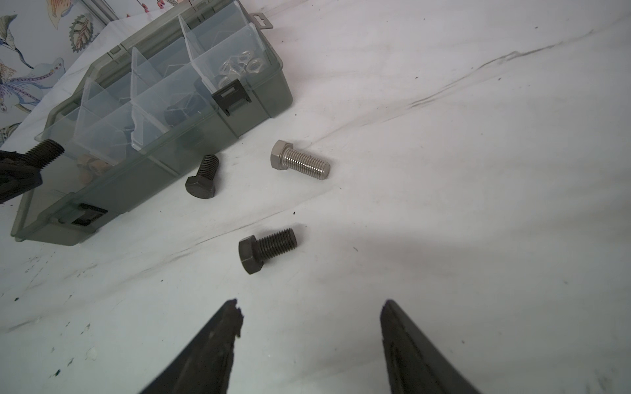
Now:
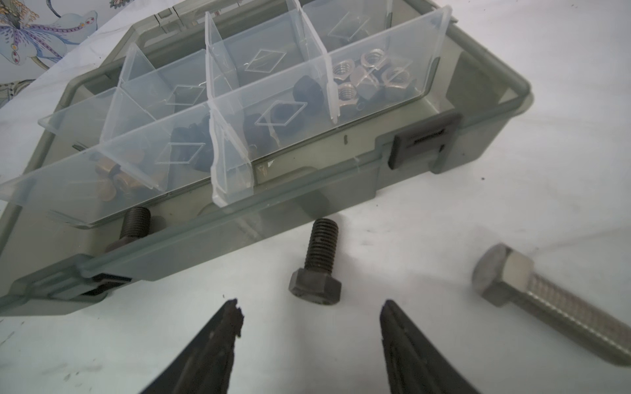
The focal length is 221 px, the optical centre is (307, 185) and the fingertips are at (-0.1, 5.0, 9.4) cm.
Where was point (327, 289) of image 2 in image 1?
[200, 182]
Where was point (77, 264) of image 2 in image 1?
[70, 197]
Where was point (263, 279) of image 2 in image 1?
[181, 197]
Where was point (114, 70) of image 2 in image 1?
[79, 98]
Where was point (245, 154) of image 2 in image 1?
[168, 131]
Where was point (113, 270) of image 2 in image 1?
[91, 199]
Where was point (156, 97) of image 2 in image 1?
[110, 109]
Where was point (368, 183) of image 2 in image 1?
[223, 127]
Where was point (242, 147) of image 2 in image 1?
[161, 126]
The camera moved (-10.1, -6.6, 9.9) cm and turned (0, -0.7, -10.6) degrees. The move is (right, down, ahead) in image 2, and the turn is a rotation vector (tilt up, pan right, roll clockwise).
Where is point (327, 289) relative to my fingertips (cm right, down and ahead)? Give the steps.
Same point in image 1: (200, 182)
Lens distortion: small
With the camera's turn undone = (200, 182) rotated by (0, 0.7, 10.6) degrees = (206, 163)
Shift in y = 163 - 289 = -126 px
Pixels from centre = 163 - 185 = -22 px
Depth = (focal length * move down - pixels from centre * move ahead) / shift = (221 * (-6.6) - (-22) * 9.9) / (-126) = (-1458.6 - (-217.8)) / (-126) = -1240.8 / (-126) = 9.8 cm
Right of the camera: about 0.9 cm
Down from the camera: about 4.3 cm
From the fingertips = (right, down, depth) - fingertips = (0.9, 4.3, 9.8) - (-0.1, 5.0, 9.4) = (1.0, -0.7, 0.4) cm
Between the fingers? maybe
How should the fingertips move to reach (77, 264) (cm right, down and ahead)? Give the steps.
Same point in image 1: (70, 197)
Lens distortion: small
With the camera's turn undone = (70, 197) rotated by (0, 0.7, 10.6) degrees = (78, 154)
Shift in y = 154 - 264 = -110 px
Pixels from centre = 154 - 185 = -31 px
Depth = (focal length * move down - pixels from centre * move ahead) / shift = (221 * (-6.6) - (-31) * 9.9) / (-110) = (-1458.6 - (-306.9)) / (-110) = -1151.7 / (-110) = 10.5 cm
Right of the camera: about -10.9 cm
Down from the camera: about 3.5 cm
From the fingertips = (right, down, depth) - fingertips = (-10.9, 3.5, 10.5) - (-0.1, 5.0, 9.4) = (-10.8, -1.5, 1.1) cm
Between the fingers? no
